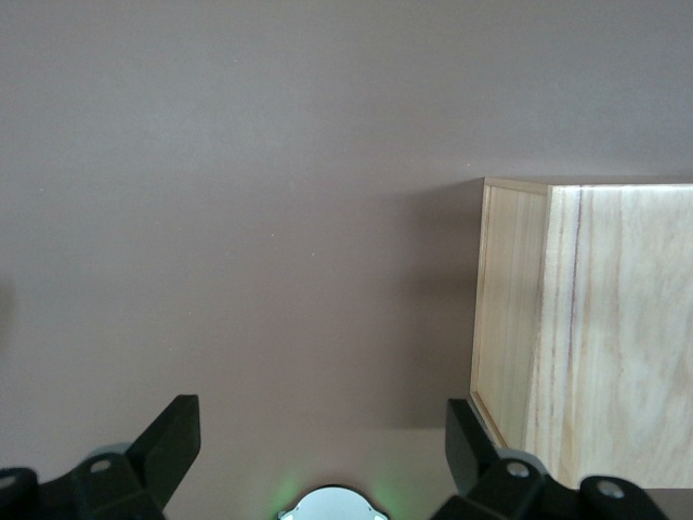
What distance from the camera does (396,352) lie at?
26.23 inches

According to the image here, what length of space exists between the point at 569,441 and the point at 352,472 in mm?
387

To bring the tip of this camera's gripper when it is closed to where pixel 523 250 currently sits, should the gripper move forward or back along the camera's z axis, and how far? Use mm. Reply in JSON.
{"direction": "forward", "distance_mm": 303}

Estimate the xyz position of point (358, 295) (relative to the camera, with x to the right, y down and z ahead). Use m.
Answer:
(0.014, 0.047, 0.644)

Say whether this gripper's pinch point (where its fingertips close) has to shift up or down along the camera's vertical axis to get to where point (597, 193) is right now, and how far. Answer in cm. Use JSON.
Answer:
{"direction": "up", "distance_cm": 13.0}

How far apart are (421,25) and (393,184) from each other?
0.695ft

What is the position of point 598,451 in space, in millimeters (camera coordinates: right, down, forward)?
(279, 210, 467)

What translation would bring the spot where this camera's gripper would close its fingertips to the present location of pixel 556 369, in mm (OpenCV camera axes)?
(229, 50, 279)

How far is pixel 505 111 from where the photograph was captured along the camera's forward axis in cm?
57.9

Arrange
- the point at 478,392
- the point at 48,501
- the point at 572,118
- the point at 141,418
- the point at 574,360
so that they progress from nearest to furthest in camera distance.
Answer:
the point at 48,501 → the point at 574,360 → the point at 572,118 → the point at 478,392 → the point at 141,418

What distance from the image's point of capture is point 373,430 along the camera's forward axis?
2.298ft

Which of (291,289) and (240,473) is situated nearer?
(291,289)

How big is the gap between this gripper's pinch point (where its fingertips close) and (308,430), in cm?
58.2

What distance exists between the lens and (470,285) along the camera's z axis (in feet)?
2.095

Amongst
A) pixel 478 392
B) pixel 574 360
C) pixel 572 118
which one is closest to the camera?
pixel 574 360

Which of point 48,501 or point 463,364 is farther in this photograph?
point 463,364

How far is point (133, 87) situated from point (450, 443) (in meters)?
0.625

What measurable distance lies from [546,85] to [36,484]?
0.655 m

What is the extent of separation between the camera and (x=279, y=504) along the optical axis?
0.736 m

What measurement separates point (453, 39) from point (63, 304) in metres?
0.696

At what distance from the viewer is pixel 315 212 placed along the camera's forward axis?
0.614 metres

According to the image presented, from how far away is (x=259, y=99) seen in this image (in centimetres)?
57.7

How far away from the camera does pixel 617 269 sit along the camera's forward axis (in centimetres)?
41.6

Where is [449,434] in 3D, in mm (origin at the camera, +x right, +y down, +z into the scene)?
(34, 58, 143)

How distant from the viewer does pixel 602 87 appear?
57.1 centimetres

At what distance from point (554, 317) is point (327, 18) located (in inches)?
18.38
